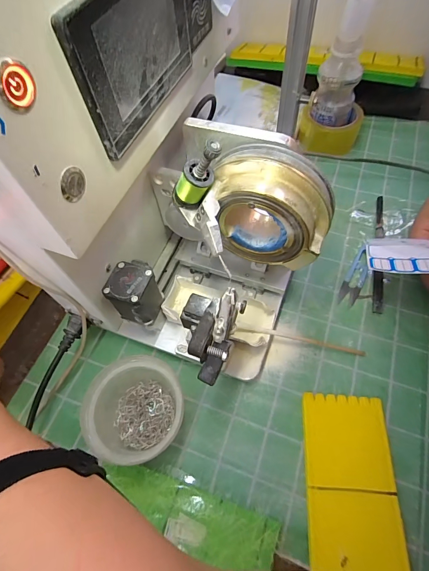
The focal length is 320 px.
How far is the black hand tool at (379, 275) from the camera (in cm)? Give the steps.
Opposite edges: (379, 196), (377, 313)
Physical span parallel to the image plane ≈ 16.2 cm
Span in pixels = √((379 − 377)² + (313 − 196)²) = 117 px
Depth = focal length × physical span / span in pixels = 320 × 16.2 / 117 = 44.3 cm
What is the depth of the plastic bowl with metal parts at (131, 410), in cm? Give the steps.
Opposite edges: (131, 356), (131, 466)
Physical span parallel to the image plane ≈ 11.5 cm
Span in pixels = 466 − 356 = 110 px
Depth = focal length × physical span / span in pixels = 320 × 11.5 / 110 = 33.5 cm
